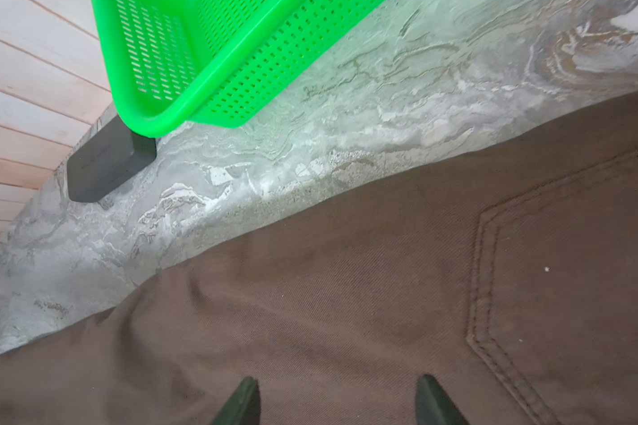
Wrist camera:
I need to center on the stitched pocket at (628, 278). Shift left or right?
right
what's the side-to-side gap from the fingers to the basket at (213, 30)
left 5.3 inches
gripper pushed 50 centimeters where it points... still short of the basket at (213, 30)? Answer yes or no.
no
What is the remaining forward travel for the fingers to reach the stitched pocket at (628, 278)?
2.4 inches
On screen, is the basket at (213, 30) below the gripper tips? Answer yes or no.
no
